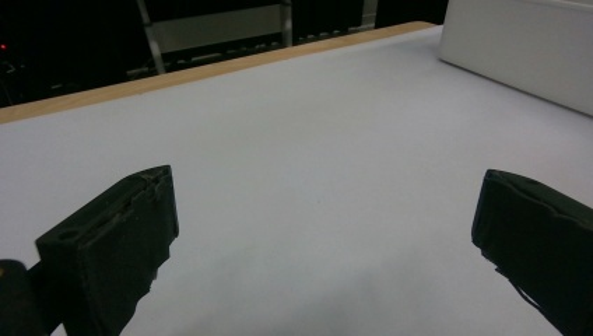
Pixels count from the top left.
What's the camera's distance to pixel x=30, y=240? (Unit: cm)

about 20 cm

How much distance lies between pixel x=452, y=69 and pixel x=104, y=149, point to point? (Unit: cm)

about 42 cm

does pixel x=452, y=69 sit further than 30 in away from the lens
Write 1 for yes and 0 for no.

0

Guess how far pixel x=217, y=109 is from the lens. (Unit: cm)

about 33 cm

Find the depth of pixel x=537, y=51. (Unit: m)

about 0.32 m

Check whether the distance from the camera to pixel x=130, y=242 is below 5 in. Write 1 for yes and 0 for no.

1

